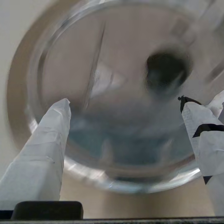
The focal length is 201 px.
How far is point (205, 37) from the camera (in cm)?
22.8
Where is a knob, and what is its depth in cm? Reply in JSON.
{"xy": [167, 72], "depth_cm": 22.5}
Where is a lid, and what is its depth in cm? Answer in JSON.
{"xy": [128, 78], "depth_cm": 22.9}
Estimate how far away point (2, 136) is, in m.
0.224
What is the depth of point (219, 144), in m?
0.083
